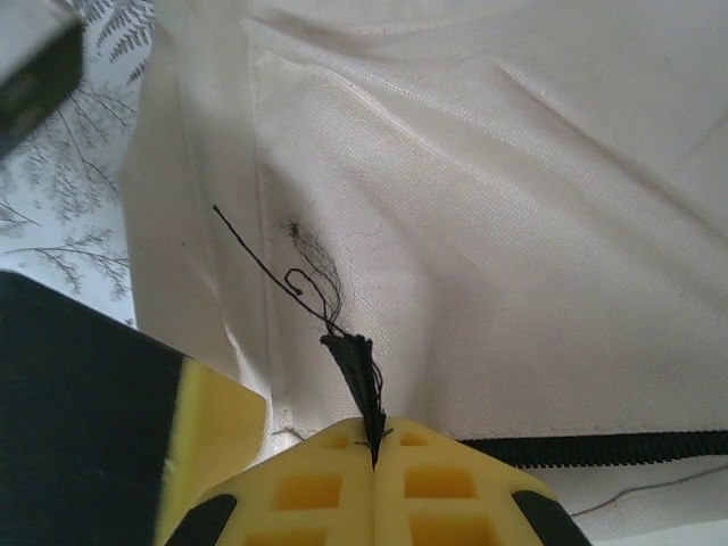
i need the depth for the spot at pixel column 181, row 87
I need it in cm. Use a full sentence.
The distance from the camera to the spot at pixel column 181, row 87 is 24.4 centimeters.
What depth would a depth sensor at the camera report for the spot at pixel column 643, row 107? I need it in cm. Use a full sentence.
From the viewpoint of this photo, the spot at pixel column 643, row 107 is 18.8 centimeters away.
Can you tell how far the spot at pixel column 504, row 477 is from the camera? I need it in cm. Use a full sentence.
Looking through the camera, the spot at pixel column 504, row 477 is about 6.7 centimeters away.
